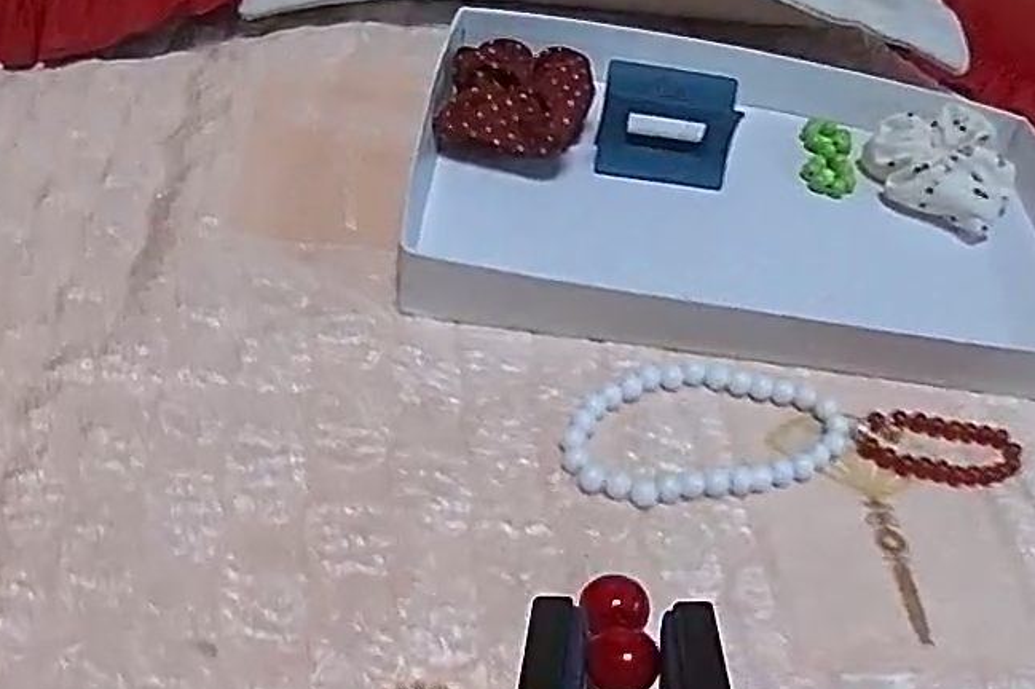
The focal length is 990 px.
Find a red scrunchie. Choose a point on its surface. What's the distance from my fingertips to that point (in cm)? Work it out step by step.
Where the fingertips would meet: pixel (611, 656), depth ~ 13.1 cm
Red scrunchie: pixel (514, 93), depth ~ 44.1 cm
Forward = object depth - fingertip depth = 44.1 - 13.1 = 31.0 cm
Right of the fingertips ~ -4.6 cm
Down from the fingertips ~ -17.7 cm
Straight-line distance = sqrt(forward**2 + right**2 + down**2) = sqrt(31.0**2 + (-4.6)**2 + (-17.7)**2) = 36.0 cm
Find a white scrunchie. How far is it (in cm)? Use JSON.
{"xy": [941, 166], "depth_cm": 49.0}
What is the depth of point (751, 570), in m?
0.329
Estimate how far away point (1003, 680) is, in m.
0.316
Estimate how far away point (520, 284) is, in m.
0.366
